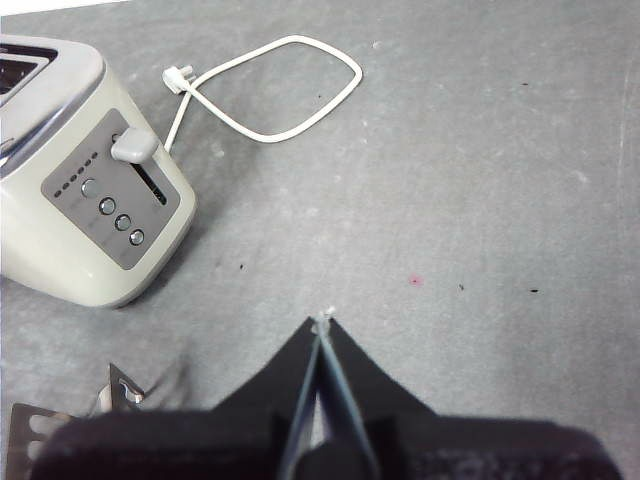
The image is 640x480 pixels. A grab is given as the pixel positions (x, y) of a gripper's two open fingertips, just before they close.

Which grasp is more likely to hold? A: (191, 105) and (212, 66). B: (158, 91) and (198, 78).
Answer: B

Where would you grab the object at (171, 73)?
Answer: [[164, 96], [199, 77]]

